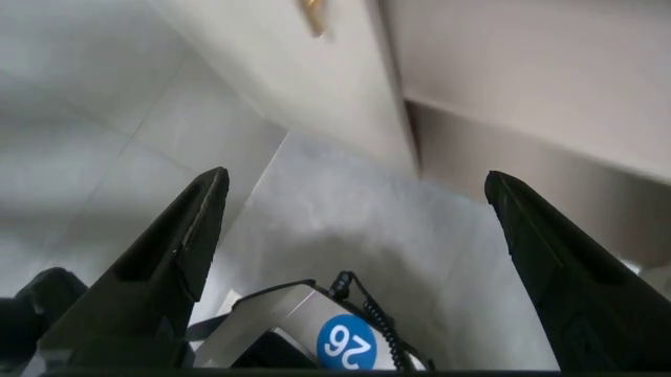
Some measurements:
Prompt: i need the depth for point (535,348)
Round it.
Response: About 64 centimetres.

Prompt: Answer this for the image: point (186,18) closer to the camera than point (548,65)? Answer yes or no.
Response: No.

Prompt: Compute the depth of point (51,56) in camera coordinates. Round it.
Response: About 47 centimetres.

